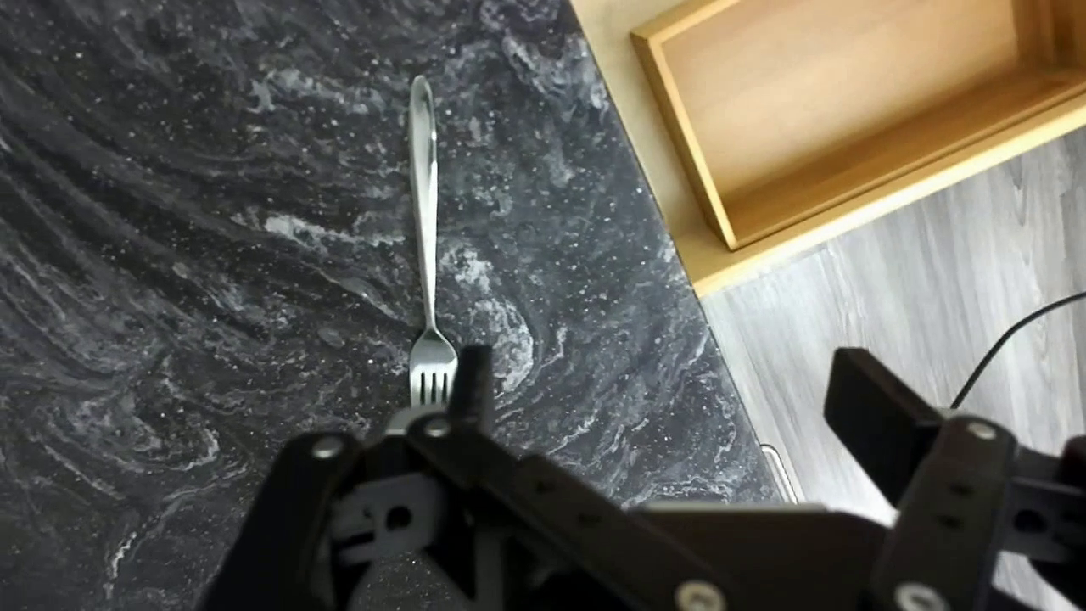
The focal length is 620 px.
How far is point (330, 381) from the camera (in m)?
0.353
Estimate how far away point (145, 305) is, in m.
0.326
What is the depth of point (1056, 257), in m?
1.342
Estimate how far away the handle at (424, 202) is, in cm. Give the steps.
Real span ≈ 12.6 cm
Endpoints: (420, 75), (429, 328)
Span in pixels = √((429 − 420)² + (328 − 75)²) = 253 px
Distance from the camera = focal length × real span ÷ span in pixels = 620 × 12.6 ÷ 253 = 30.9 cm
